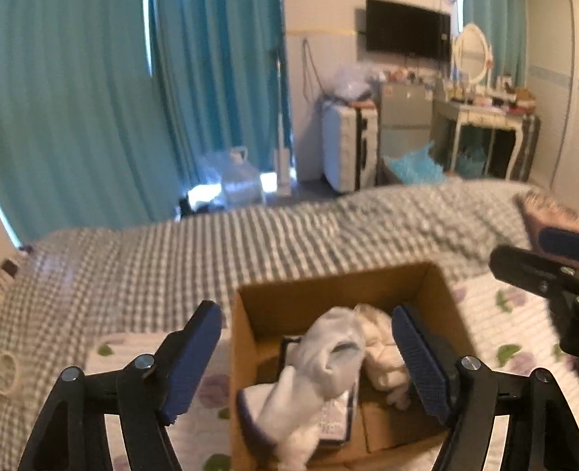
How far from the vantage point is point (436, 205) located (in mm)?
520

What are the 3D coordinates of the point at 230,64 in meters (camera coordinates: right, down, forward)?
(-0.428, -1.193, 1.670)

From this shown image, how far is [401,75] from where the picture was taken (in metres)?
1.590

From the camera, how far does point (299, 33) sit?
1556 mm

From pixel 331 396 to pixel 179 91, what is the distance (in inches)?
81.46

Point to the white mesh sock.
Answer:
(321, 364)

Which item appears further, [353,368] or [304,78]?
[304,78]

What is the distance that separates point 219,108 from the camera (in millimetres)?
1841

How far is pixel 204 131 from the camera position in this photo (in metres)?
1.909

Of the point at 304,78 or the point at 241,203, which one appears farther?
the point at 304,78

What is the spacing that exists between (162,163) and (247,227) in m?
1.478

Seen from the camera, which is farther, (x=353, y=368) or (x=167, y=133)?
(x=167, y=133)

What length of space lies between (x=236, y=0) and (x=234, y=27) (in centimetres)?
21.6

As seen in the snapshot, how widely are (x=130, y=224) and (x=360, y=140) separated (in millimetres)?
1392

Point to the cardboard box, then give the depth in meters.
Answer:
(330, 291), 0.289 meters

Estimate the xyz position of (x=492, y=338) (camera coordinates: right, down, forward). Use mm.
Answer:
(274, 142, 287)

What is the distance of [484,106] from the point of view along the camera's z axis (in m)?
1.555

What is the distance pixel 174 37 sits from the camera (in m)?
1.473

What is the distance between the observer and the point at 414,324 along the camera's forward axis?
93mm
